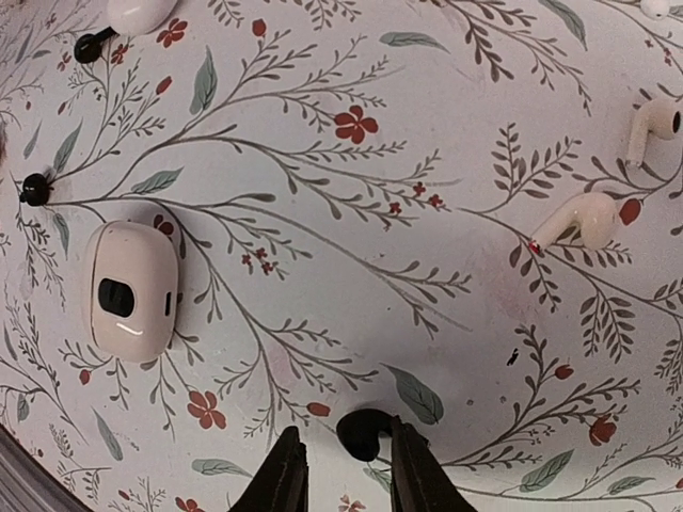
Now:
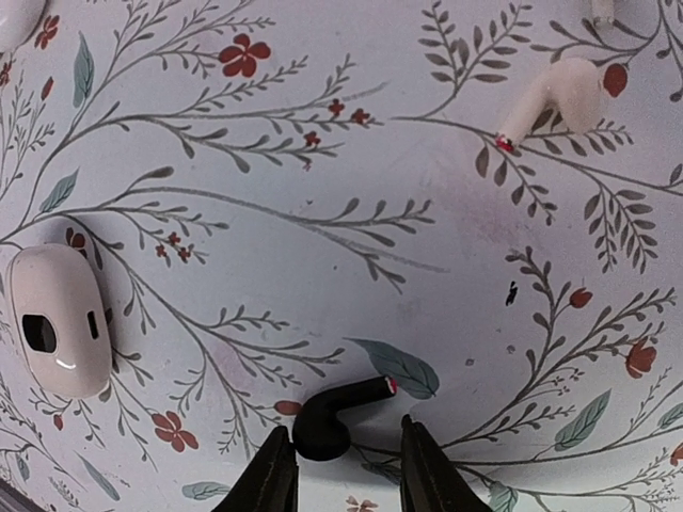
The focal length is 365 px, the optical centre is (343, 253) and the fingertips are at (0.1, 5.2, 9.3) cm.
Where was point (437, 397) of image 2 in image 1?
[439, 425]
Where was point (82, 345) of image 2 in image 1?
[155, 318]
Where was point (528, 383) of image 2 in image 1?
[510, 429]
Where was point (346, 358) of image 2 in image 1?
[377, 379]
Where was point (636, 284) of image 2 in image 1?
[609, 370]
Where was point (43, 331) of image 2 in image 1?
[120, 296]
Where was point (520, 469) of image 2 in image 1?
[488, 500]
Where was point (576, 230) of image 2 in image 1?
[571, 320]
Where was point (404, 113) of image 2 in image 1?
[468, 207]
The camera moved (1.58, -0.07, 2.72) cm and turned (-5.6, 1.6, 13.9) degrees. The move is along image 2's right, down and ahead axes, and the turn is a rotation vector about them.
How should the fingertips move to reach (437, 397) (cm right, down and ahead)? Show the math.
Same point in image 1: (439, 425)
Lens distortion: too large to triangulate
Depth ~ 9.1 cm
Right of the camera ~ 2.6 cm
Down from the camera ~ 3.9 cm
From the fingertips = (right, down, depth) - fingertips = (2.6, 3.9, 9.1) - (0.1, 5.2, 9.3) = (2.5, -1.3, -0.2) cm
If I closed now, would that point be between the fingertips? maybe
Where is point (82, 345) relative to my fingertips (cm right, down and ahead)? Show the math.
Same point in image 1: (155, 318)
Lens distortion: too large to triangulate
Depth ~ 8.9 cm
Right of the camera ~ -7.9 cm
Down from the camera ~ 2.8 cm
From the fingertips = (right, down, depth) - fingertips = (-7.9, 2.8, 8.9) - (0.1, 5.2, 9.3) = (-8.0, -2.4, -0.4) cm
If I closed now, would that point be between the fingertips? no
